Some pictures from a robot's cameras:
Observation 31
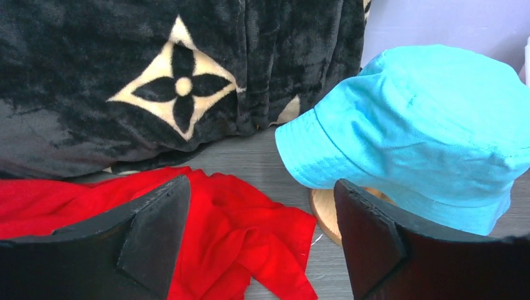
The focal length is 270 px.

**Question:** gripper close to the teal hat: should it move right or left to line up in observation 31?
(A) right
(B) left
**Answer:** (A) right

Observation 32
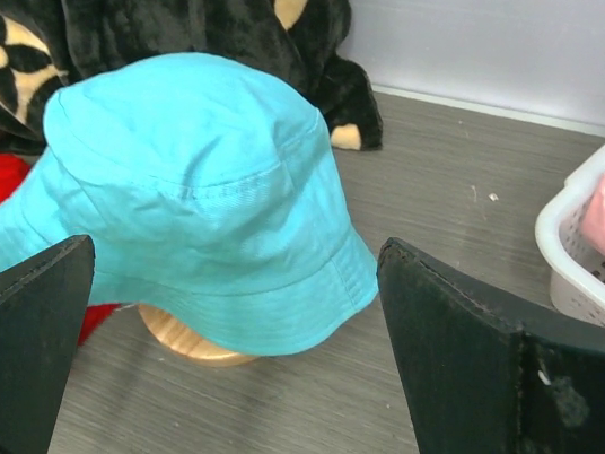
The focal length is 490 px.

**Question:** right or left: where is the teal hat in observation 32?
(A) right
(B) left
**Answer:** (B) left

